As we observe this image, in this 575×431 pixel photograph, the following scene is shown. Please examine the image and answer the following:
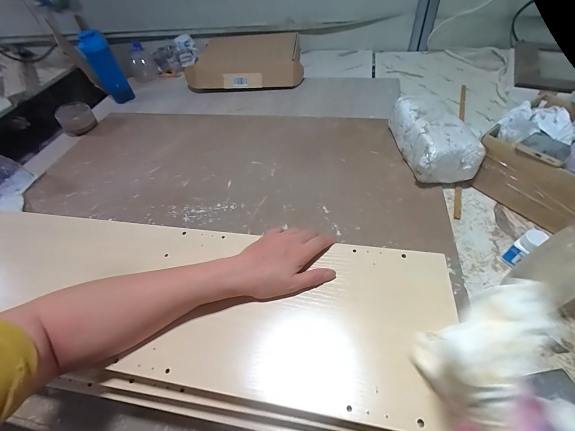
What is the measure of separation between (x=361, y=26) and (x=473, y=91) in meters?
0.537

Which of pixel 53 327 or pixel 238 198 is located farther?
pixel 238 198

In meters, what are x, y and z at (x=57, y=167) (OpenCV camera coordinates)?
(-0.720, -0.152, 0.862)

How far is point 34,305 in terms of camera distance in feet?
0.912

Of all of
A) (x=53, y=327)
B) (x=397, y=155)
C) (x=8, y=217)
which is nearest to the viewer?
(x=53, y=327)

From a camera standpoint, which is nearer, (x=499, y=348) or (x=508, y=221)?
(x=499, y=348)

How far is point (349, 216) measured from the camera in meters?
0.588

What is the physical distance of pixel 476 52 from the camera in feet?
3.341

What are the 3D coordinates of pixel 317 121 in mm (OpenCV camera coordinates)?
(90, -284, 817)

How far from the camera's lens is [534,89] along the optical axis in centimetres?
78.3

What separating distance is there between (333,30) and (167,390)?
4.366ft

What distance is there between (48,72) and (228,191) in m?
1.958

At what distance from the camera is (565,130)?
0.587 meters

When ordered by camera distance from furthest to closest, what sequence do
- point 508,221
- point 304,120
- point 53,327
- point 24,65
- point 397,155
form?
point 24,65 → point 304,120 → point 397,155 → point 508,221 → point 53,327

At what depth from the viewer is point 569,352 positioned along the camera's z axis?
0.408 metres

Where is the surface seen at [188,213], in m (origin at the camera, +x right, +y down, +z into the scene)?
(-0.236, -0.006, 0.652)

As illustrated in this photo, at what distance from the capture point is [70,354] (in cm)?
27.7

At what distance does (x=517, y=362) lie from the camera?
202 millimetres

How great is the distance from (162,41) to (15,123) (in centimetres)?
86.8

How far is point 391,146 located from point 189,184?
548 millimetres

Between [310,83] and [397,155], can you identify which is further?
[310,83]

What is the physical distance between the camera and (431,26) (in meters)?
1.050
